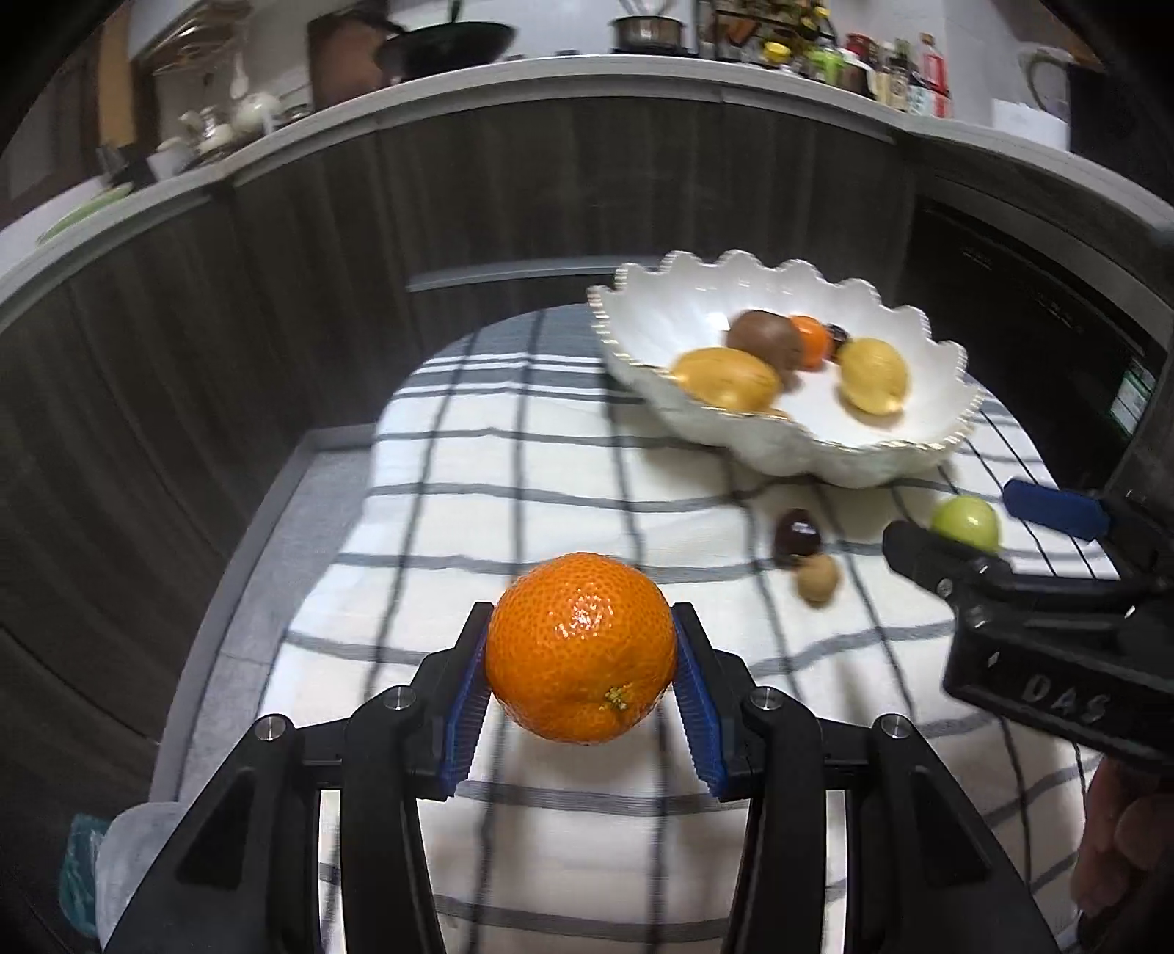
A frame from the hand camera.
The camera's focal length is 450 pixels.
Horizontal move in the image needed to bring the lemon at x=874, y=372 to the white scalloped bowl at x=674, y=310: left.
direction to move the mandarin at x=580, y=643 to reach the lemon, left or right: right
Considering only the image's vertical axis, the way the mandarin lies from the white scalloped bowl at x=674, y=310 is down.
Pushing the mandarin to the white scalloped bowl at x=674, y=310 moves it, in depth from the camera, farther
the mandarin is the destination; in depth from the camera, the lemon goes closer
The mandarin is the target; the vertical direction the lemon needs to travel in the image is down.
